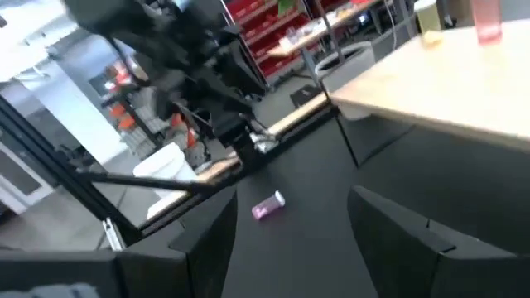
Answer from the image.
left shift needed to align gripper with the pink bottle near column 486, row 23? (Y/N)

N.

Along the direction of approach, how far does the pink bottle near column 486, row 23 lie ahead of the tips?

25.1 centimetres.

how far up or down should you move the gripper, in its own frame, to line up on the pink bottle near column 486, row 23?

Up by 8.6 centimetres.

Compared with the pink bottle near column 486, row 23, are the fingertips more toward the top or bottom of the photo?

Bottom.

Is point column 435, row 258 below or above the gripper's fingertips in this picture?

Below.

